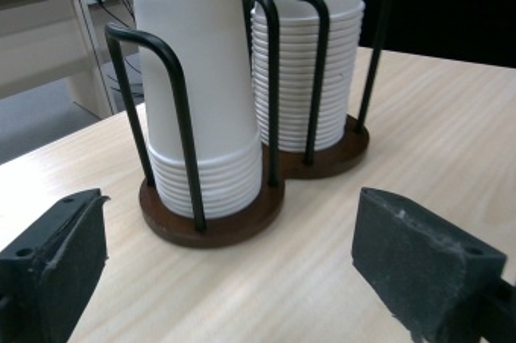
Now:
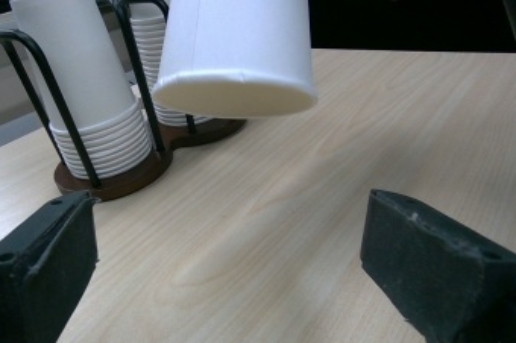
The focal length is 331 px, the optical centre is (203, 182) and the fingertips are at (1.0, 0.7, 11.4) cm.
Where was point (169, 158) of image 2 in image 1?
[280, 195]
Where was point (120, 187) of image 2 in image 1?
[229, 234]
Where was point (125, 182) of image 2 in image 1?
[237, 230]
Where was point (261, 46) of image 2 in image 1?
out of view
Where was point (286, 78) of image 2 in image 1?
out of view
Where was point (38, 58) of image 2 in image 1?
[174, 73]
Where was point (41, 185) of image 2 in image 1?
[119, 208]
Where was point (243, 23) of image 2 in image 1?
out of view
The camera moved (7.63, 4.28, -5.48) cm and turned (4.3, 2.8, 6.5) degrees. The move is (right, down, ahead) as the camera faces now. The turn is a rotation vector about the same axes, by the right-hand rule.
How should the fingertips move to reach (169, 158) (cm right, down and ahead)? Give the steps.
Same point in image 1: (280, 195)
Lens distortion: small
Without the rotation = (280, 195) rotated by (-4.3, -2.8, -6.5) degrees = (266, 212)
Parallax in x = 266 − 169 = 97 px
Pixels from centre = 266 − 203 = 63 px
Depth = (focal length × move right − pixels from centre × move ahead) / parallax = (331 × 7.63 − 63 × (-5.48)) / 97 = (2525.53 − (-345.24)) / 97 = 2870.77 / 97 = 29.6 cm
Right of the camera = (x − centre x) × depth / focal length = (169 − 203) × 29.6 / 331 = -3.0 cm
Down from the camera = (y − centre y) × depth / focal length = (158 − 182) × 29.6 / 331 = -2.1 cm
Offset = (right, down, depth) − fingertips = (-3.0, -2.1, 29.6) − (1.0, 0.7, 11.4) = (-4.0, -2.8, 18.2) cm
Would the fingertips close on that exact spot? no
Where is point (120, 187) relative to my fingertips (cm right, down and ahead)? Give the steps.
Same point in image 1: (229, 234)
Lens distortion: small
Without the rotation = (229, 234) rotated by (-4.3, -2.8, -6.5) degrees = (220, 257)
Parallax in x = 220 − 120 = 100 px
Pixels from centre = 220 − 203 = 17 px
Depth = (focal length × move right − pixels from centre × move ahead) / parallax = (331 × 7.63 − 17 × (-5.48)) / 100 = (2525.53 − (-93.16)) / 100 = 2618.69 / 100 = 26.2 cm
Right of the camera = (x − centre x) × depth / focal length = (120 − 203) × 26.2 / 331 = -6.6 cm
Down from the camera = (y − centre y) × depth / focal length = (187 − 182) × 26.2 / 331 = 0.4 cm
Offset = (right, down, depth) − fingertips = (-6.6, 0.4, 26.2) − (1.0, 0.7, 11.4) = (-7.6, -0.3, 14.8) cm
Would the fingertips close on that exact spot? no
